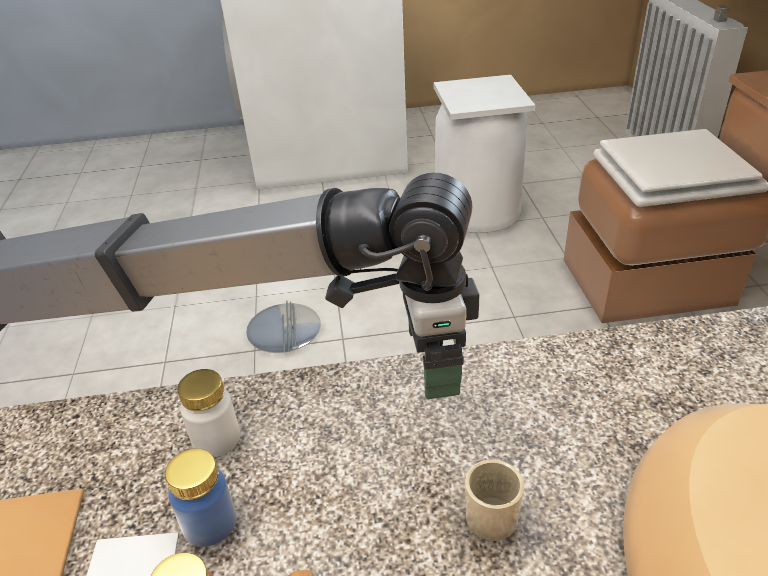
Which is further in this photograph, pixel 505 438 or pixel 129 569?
pixel 505 438

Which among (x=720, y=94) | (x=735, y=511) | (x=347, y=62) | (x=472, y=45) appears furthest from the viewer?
(x=472, y=45)

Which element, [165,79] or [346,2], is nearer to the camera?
[346,2]

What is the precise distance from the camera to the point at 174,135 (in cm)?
367.9

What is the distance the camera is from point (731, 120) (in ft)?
7.270

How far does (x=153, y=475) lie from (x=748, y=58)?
2965 millimetres

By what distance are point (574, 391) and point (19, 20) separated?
3.460m

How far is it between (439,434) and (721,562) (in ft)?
1.112

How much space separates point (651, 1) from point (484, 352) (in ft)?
8.247

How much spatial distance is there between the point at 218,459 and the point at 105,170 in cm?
295.1

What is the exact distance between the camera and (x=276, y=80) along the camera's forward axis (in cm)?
285.0

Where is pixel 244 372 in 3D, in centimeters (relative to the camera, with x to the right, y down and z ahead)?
(-45.5, 27.6, 218.8)

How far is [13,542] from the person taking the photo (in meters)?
0.732

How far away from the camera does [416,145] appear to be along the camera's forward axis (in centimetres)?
343.0

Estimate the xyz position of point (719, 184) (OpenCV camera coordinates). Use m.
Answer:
(1.027, -0.317, 2.052)

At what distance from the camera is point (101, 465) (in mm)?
818

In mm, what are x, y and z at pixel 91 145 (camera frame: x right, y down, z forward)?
(-1585, -772, 3632)

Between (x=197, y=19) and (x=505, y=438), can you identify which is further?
(x=197, y=19)

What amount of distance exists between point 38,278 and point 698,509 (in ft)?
2.479

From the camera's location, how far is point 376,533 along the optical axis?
727 mm

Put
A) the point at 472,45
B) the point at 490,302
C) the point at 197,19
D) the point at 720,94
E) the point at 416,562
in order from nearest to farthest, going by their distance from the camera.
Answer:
1. the point at 416,562
2. the point at 490,302
3. the point at 720,94
4. the point at 197,19
5. the point at 472,45

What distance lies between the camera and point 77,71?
11.340ft

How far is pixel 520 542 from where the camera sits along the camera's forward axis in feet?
2.328
